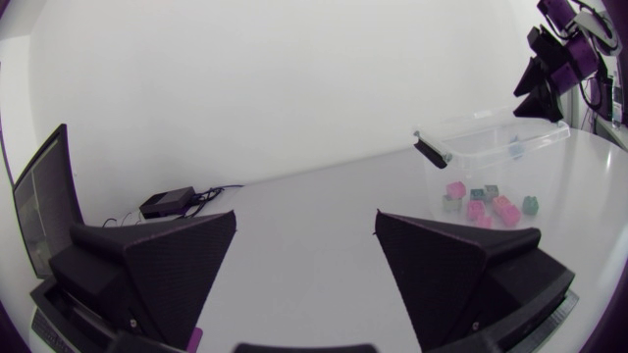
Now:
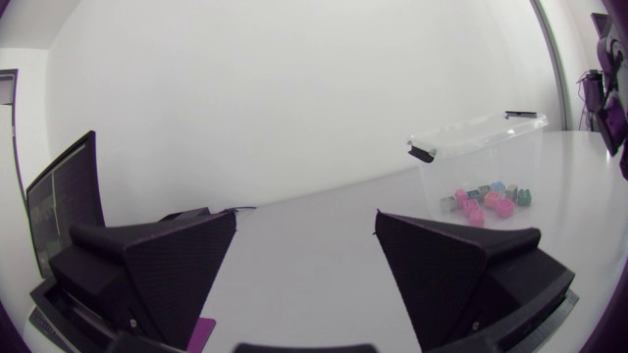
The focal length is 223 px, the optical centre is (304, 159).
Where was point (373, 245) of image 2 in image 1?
[372, 243]
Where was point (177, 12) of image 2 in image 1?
out of view
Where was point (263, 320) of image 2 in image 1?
[250, 331]
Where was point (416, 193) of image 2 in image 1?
[416, 182]
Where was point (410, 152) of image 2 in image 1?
[416, 145]
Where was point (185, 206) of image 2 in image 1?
[170, 185]
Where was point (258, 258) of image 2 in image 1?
[244, 252]
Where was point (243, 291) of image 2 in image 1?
[229, 294]
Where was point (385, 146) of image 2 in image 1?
[383, 123]
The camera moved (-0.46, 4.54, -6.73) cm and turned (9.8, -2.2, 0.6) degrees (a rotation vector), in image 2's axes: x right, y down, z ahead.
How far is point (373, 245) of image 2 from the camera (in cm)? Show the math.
Same point in image 1: (372, 243)
Lens distortion: too large to triangulate
Depth ≈ 39.5 cm
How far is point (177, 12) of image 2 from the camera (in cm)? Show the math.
Same point in image 1: out of view, so can't triangulate
Depth ≈ 72.4 cm
